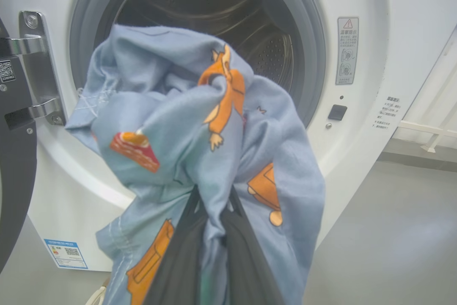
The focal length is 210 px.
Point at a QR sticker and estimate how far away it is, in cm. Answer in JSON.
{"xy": [5, 70], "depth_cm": 18.9}
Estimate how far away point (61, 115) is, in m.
0.270
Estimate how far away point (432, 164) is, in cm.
123.3
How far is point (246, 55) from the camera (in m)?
0.266
